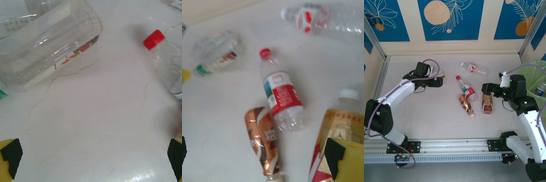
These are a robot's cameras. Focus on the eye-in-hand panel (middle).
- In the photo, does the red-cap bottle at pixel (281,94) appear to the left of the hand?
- nope
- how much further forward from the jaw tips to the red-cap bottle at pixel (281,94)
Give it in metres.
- roughly 0.205 m
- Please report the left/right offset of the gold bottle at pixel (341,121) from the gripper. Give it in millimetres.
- right by 138 mm
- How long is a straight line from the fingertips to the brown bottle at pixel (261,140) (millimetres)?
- roughly 217 mm
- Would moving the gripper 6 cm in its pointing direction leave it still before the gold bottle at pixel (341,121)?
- yep
